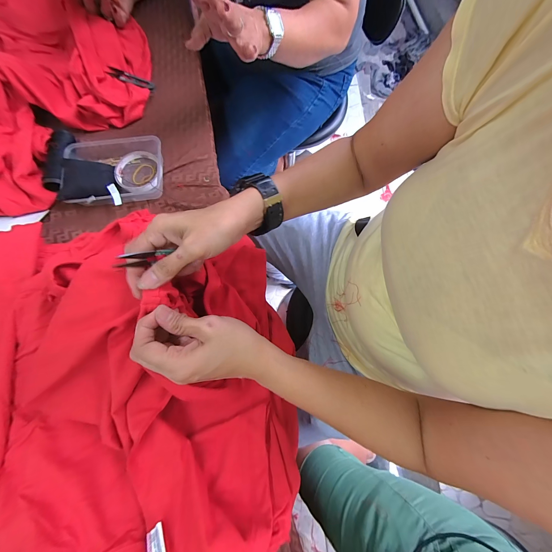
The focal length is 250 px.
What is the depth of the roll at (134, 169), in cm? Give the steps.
Endpoints: (114, 171), (159, 171)
True span ~ 8.5 cm
Span in the image = 159 - 114 = 45 px
Distance = focal length * true span / span in the image = 250 * 8.5 / 45 = 47.2 cm
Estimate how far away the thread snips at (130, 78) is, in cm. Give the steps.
Endpoints: (107, 71), (154, 87)
True span ~ 10.4 cm
Span in the image = sqrt((154 - 107)**2 + (87 - 71)**2) = 50 px
Distance = focal length * true span / span in the image = 250 * 10.4 / 50 = 52.0 cm
